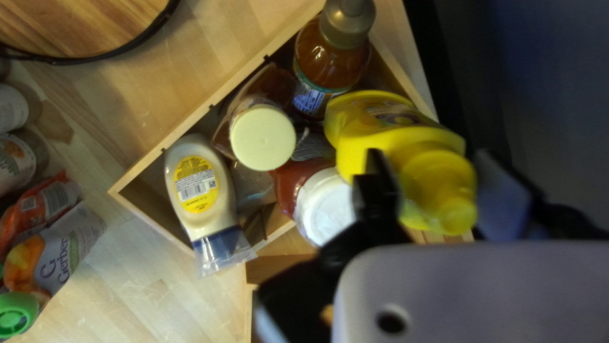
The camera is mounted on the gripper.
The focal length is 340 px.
camera depth of pixel (493, 34) (inches) = 19.6
distance from camera to the cap at (444, 174) (inches) = 5.1
viewer distance to pixel (427, 97) (inches) = 16.6
